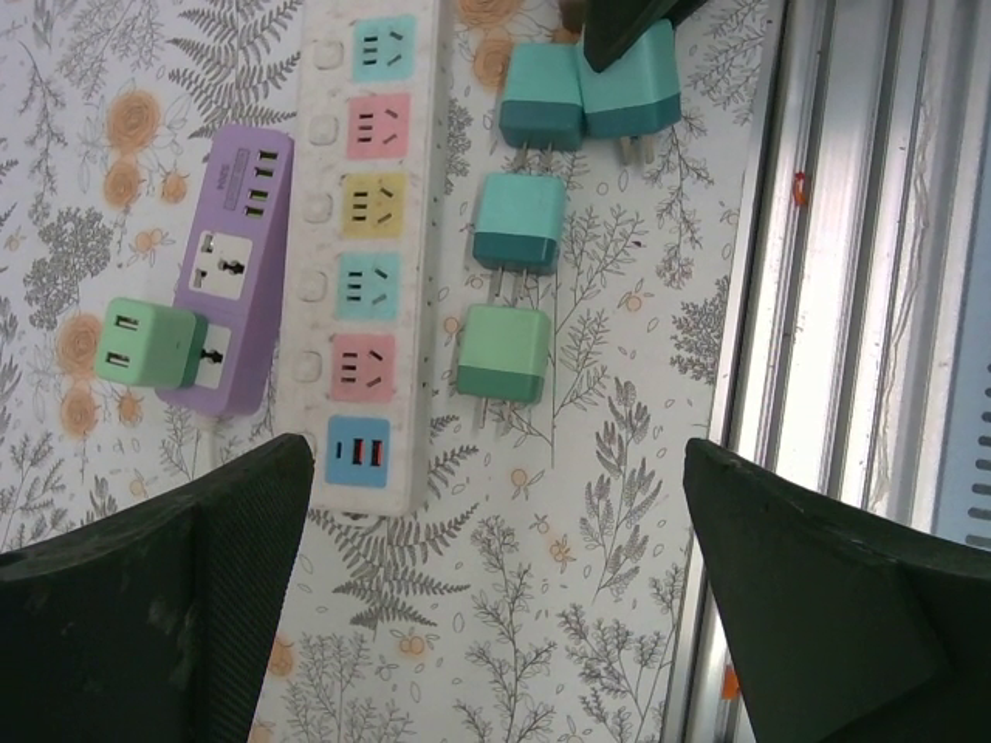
> Is the direct distance between the purple socket strip at (233, 274) and the gripper's fingertips at most 30 cm?
Yep.
> To bring the white power strip at (356, 344) to the teal plug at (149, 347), should the robot move it toward the left or the right side of the image?
Left.
> Is 20 cm forward too short, in the sense that the gripper's fingertips would stop short of the teal plug?
Nope.
